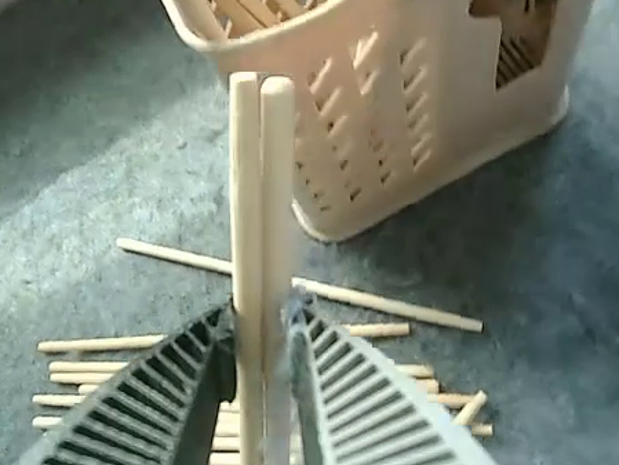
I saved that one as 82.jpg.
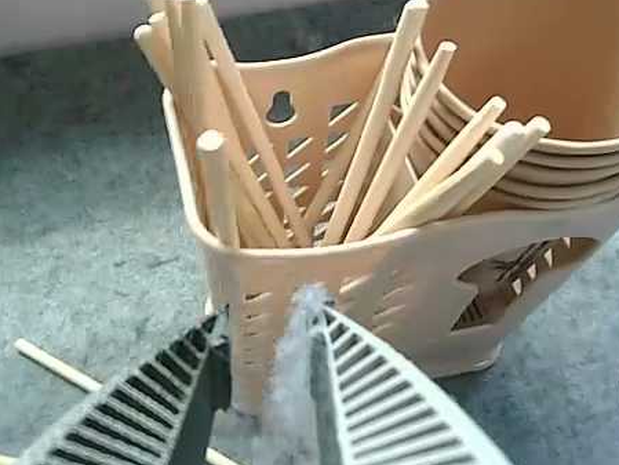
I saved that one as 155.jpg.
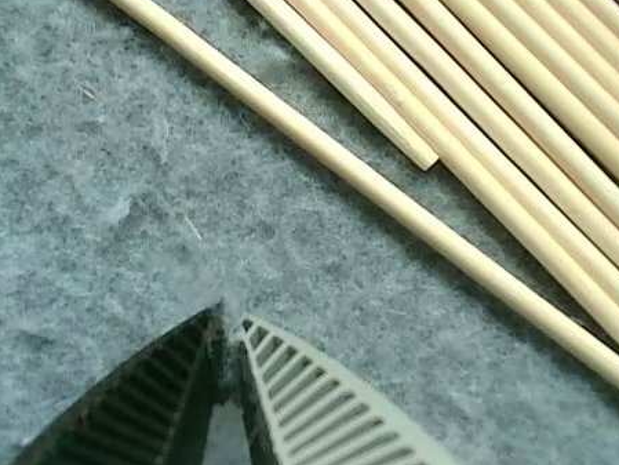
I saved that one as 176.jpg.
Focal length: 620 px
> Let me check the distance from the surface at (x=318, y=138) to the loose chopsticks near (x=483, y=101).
3.7 centimeters
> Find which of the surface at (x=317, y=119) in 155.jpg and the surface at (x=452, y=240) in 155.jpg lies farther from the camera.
the surface at (x=317, y=119) in 155.jpg
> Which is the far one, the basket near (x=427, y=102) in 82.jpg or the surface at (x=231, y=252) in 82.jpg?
the surface at (x=231, y=252) in 82.jpg
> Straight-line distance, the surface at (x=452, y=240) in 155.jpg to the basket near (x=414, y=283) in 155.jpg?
2.9 centimeters
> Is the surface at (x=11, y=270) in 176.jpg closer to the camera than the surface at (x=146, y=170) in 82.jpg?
yes
